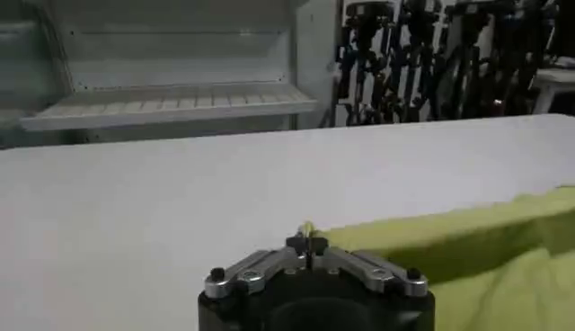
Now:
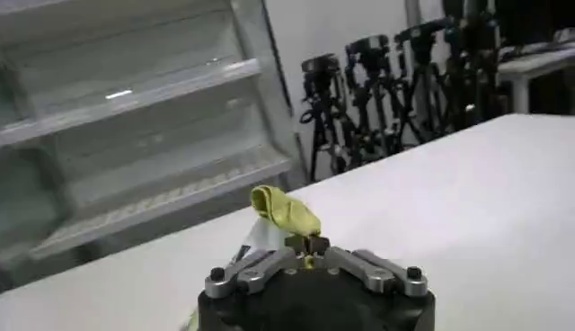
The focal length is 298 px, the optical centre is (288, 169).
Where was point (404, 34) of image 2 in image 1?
[459, 8]
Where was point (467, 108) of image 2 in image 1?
[496, 102]
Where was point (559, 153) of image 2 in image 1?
out of view
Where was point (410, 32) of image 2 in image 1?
[465, 7]
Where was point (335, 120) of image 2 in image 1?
[369, 75]
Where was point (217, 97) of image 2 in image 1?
[250, 14]
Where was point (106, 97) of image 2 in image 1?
out of view
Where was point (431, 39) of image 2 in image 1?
[486, 20]
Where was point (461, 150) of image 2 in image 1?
[514, 134]
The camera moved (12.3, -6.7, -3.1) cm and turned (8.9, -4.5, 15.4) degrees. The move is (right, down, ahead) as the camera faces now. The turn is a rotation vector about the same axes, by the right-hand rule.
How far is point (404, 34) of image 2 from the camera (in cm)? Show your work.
In image 1: (459, 8)
Lens distortion: small
With the camera's turn undone = (459, 8) rotated by (-8.9, 4.5, -15.4) degrees = (434, 18)
Parallax in x = 434 - 404 = 30 px
Pixels from centre = 434 - 288 = 146 px
Depth = (focal length * move right - pixels from centre * move ahead) / parallax = (298 * 12.3 - 146 * (-3.1)) / 30 = (3665.4 - (-452.6)) / 30 = 4118 / 30 = 137.3 cm
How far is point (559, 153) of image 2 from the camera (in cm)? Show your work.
In image 1: out of view, so can't triangulate
Depth ≈ 47.3 cm
